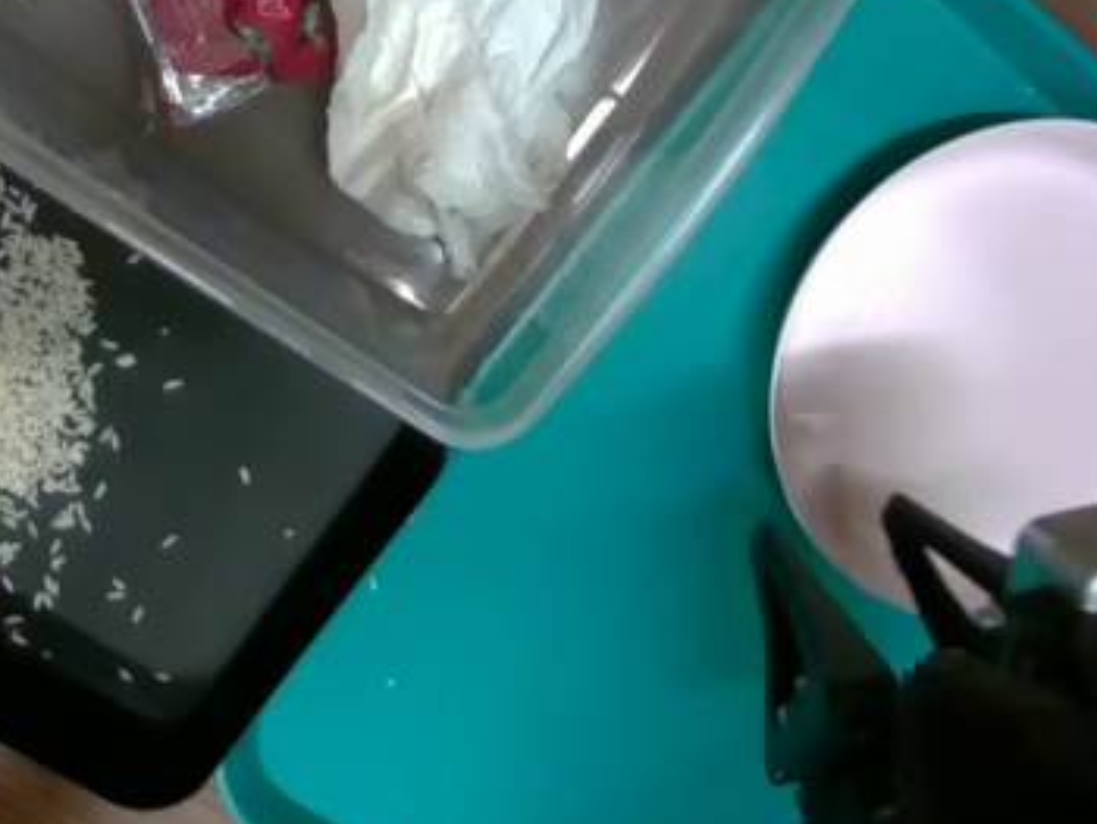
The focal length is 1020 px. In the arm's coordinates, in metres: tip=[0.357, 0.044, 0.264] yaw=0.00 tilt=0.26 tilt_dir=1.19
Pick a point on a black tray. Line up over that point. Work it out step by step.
Black tray: at (133, 734)
Going straight down, the gripper lands at: (338, 264)
Error right in the image ≈ -0.081 m
Error up in the image ≈ -0.181 m
Image right, in the arm's axes = (cos(yaw), sin(yaw)) = (cos(0.00), sin(0.00)) = (1.000, 0.000)
Image up, in the arm's axes = (-sin(yaw), cos(yaw)) = (0.000, 1.000)
Move = error right × image right + error up × image up = -0.081 × (1.000, 0.000) + (-0.181) × (0.000, 1.000) = (-0.081, -0.181) m
New position = tip + move = (0.357, 0.044) + (-0.081, -0.181) = (0.276, -0.137) m
Distance to move = √((-0.081)² + (-0.181)²) = 0.198 m
Lined up already (within 0.02 m)? 0.198 ≥ 0.02, so no
